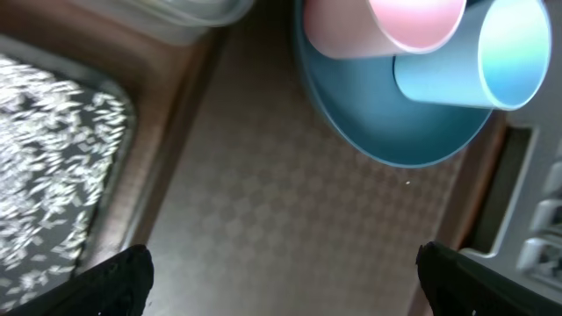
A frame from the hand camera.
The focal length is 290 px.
[request] If I wanted my jaws lined up with the blue plate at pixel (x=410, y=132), how far would I slide sideways? Answer in mm.
[reply] Right by 113 millimetres
[request] Give the horizontal offset in the image from the fingertips to the pink cup at pixel (x=356, y=29). Answer in mm.
[reply] Right by 42 millimetres
[request] how far left-right is the light-blue cup at pixel (x=494, y=79) relative to the hand
Answer in mm.
[reply] Right by 163 millimetres
[request] How far above or below the gripper's pointing line is the light-blue cup at pixel (x=494, y=79) in the wrist camera image? Answer in mm.
[reply] Up by 31 millimetres
[request] How far to go forward till I'm level with the blue plate? Answer in mm.
[reply] 165 millimetres
[request] How far ahead, along the approach direction, is the light-blue cup at pixel (x=494, y=79) from the gripper fingers? Answer in mm.
[reply] 152 millimetres
